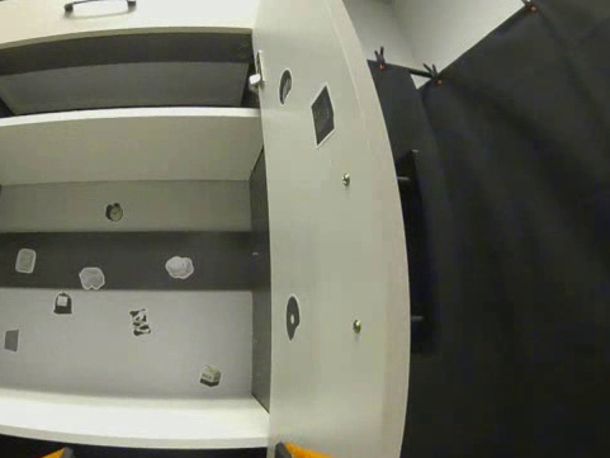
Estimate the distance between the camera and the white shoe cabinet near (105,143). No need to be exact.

approximately 54 centimeters

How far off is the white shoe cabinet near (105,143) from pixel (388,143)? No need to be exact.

approximately 46 centimeters

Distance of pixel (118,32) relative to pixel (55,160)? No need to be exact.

approximately 26 centimeters

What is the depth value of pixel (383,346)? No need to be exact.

approximately 20 centimeters

